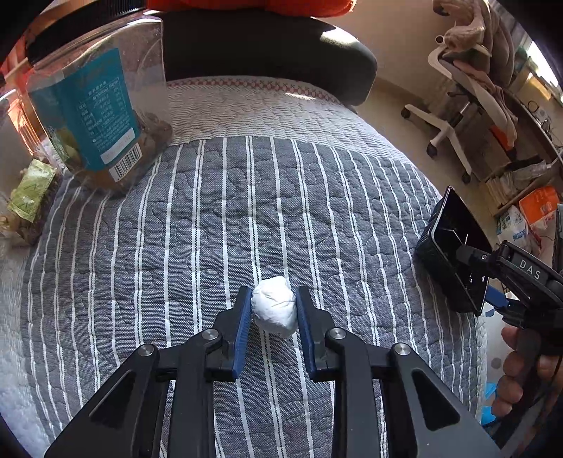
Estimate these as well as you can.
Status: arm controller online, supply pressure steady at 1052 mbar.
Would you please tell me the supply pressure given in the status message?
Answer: The supply pressure is 1052 mbar.
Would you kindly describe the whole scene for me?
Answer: A dark robotic gripper reaches over a grey quilted fabric with white stripes, with a small crumpled white item between its fingers. A clear jar with a teal label stands at the upper left, and a black open container is on the right near a second dark gripper and a person's hand. An office chair and some clutter can be seen in the background.
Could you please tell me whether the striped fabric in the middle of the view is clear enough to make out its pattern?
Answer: Yes, the fabric is clear enough that its stripes and quilted texture are easy to see.
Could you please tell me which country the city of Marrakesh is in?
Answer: Marrakesh is in Morocco.
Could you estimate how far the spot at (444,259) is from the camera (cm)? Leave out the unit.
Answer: 15
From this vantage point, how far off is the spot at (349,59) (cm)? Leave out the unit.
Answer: 23
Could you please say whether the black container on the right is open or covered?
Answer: It is open.
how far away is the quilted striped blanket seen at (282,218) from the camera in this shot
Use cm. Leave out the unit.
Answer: 16
